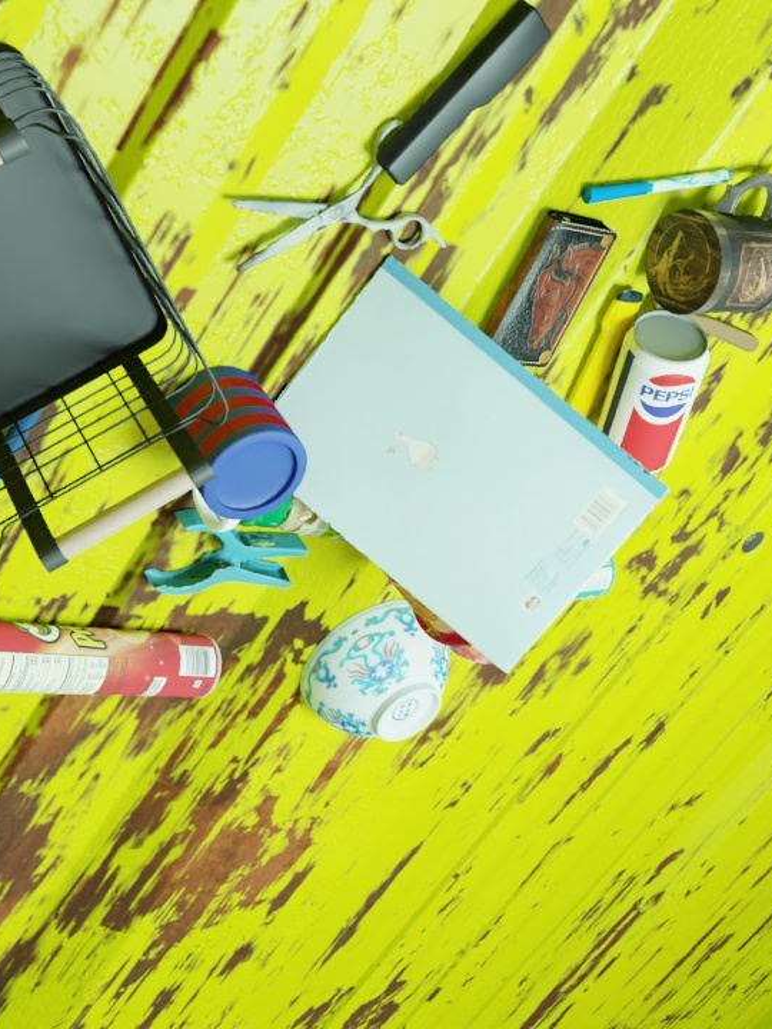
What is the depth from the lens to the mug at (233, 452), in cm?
89.7
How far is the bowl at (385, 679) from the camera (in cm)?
118.0
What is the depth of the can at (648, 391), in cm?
109.0
